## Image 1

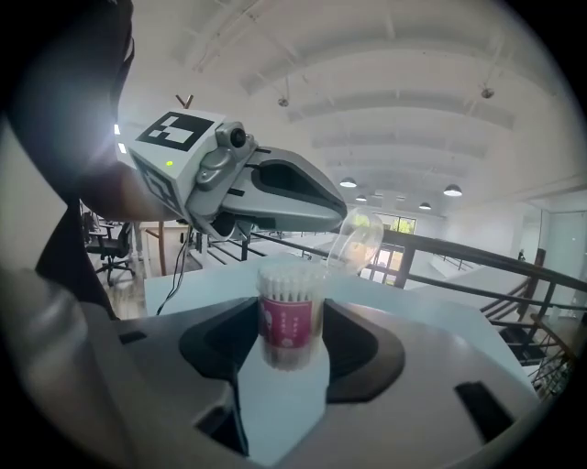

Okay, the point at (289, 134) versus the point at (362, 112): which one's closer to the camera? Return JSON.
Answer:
{"result": "point at (362, 112)"}
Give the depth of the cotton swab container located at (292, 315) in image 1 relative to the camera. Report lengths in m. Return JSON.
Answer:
{"result_m": 0.07}
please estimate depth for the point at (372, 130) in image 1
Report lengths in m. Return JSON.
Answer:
{"result_m": 3.06}
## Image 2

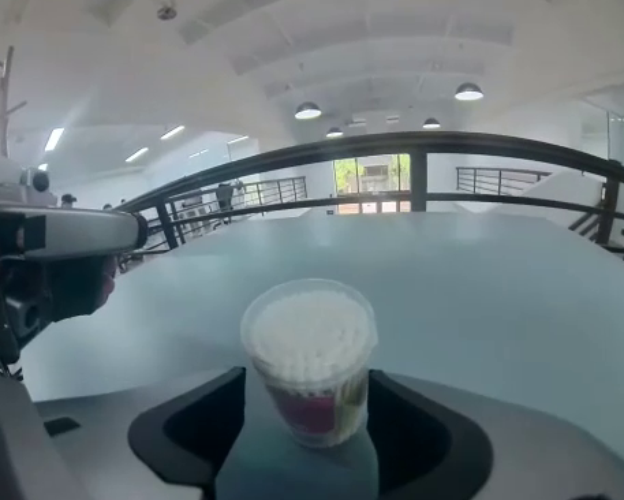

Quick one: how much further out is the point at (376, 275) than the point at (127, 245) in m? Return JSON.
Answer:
{"result_m": 0.21}
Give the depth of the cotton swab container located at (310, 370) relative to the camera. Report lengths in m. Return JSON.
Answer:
{"result_m": 0.07}
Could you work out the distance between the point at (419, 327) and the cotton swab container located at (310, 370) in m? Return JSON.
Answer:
{"result_m": 0.17}
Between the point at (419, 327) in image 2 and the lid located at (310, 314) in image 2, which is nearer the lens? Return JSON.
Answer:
{"result": "lid located at (310, 314) in image 2"}
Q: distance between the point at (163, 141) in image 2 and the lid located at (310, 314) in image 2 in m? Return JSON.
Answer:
{"result_m": 7.23}
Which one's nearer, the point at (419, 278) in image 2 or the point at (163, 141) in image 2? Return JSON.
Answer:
{"result": "point at (419, 278) in image 2"}
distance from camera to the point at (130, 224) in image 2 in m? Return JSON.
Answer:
{"result_m": 0.10}
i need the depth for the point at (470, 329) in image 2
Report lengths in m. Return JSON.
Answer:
{"result_m": 0.17}
